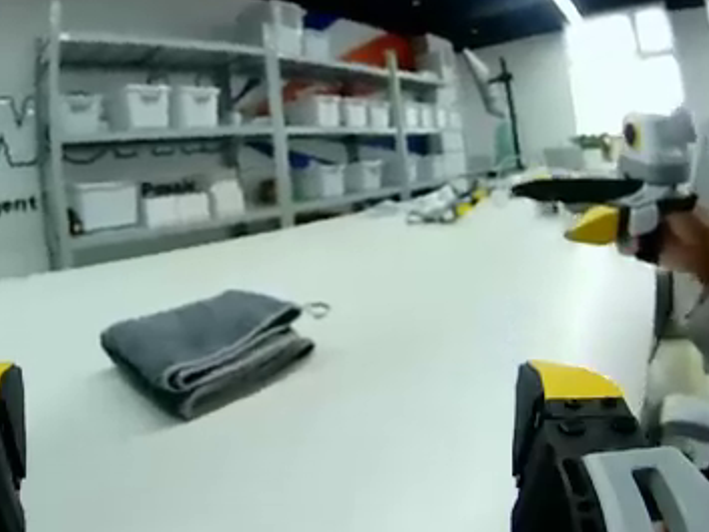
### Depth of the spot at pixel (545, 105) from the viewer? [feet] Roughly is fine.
About 17 ft.

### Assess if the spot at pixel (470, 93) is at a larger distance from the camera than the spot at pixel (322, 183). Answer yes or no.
Yes.

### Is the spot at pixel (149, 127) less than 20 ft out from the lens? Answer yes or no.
Yes.

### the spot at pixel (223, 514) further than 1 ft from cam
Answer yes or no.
No.

